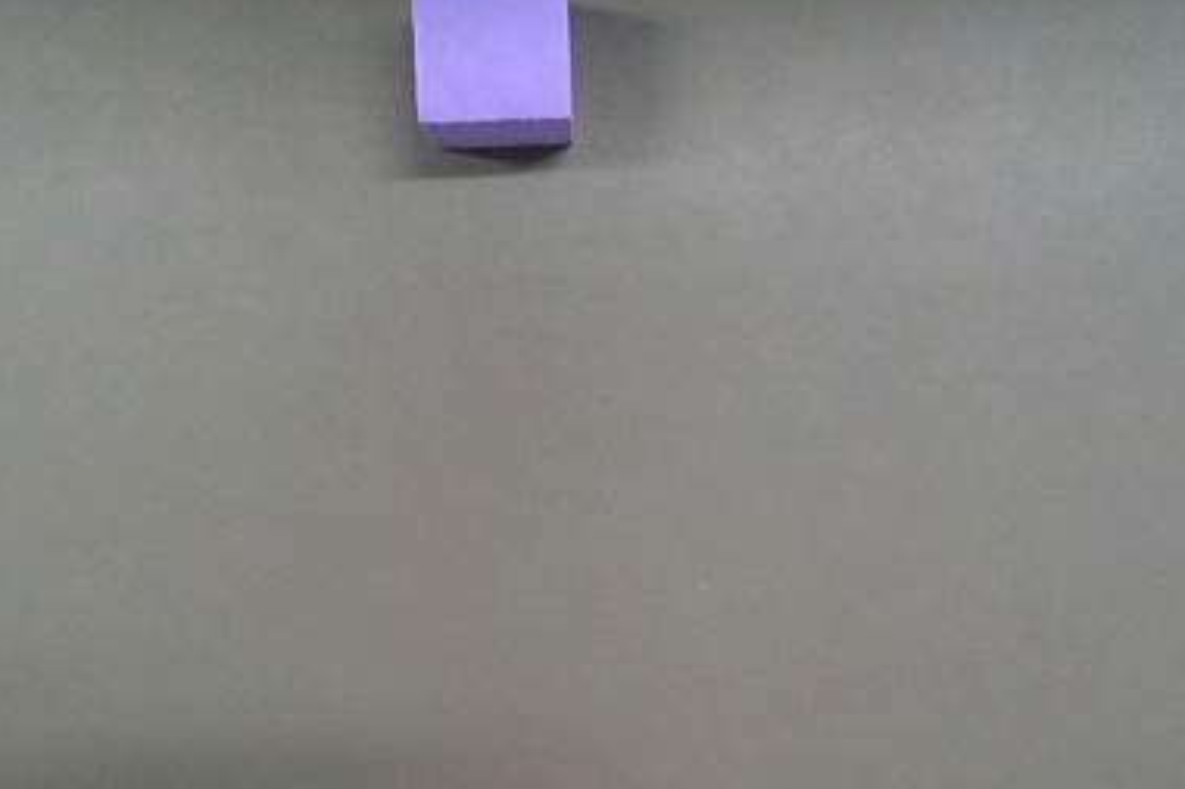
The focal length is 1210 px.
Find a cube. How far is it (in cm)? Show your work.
Position in the image: (491, 20)
Opposite edges: (417, 58), (570, 51)
Span in the image = sqrt((570 - 417)**2 + (58 - 51)**2) = 153 px
Physical span ~ 6.0 cm
Distance = focal length * physical span / span in the image = 1210 * 6.0 / 153 = 47.5 cm
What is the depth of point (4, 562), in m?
0.565
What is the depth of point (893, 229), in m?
0.540
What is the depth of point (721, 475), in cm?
55.9
